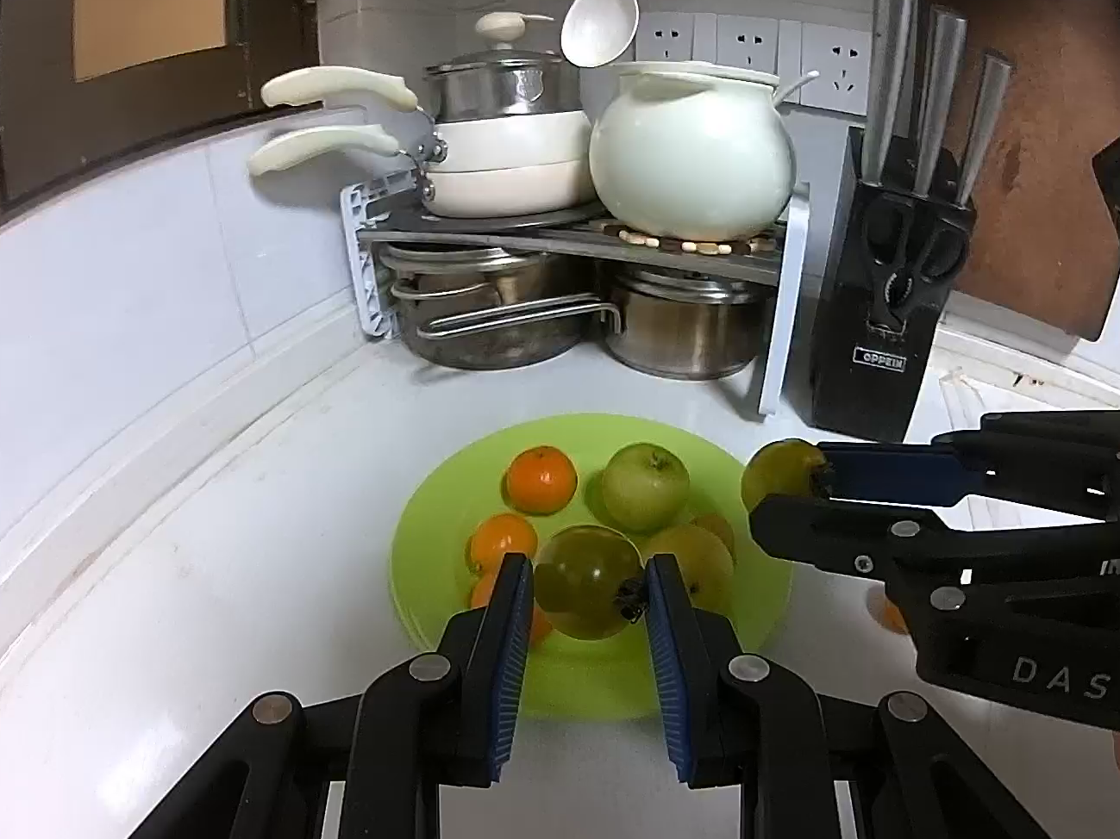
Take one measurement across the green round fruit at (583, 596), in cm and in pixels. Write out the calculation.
True span: about 2.7 cm
Endpoints: (576, 638), (595, 526)
Span in pixels = sqrt((595 - 576)^2 + (638 - 526)^2) = 114 px
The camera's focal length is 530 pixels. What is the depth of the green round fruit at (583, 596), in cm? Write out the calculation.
Depth = focal length * true span / span in pixels = 530 * 2.7 / 114 = 12.6 cm
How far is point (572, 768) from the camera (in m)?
0.197
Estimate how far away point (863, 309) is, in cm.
34.0
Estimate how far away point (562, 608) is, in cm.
11.6
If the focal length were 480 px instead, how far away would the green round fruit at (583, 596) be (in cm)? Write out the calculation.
Depth = focal length * true span / span in pixels = 480 * 2.7 / 114 = 11.4 cm
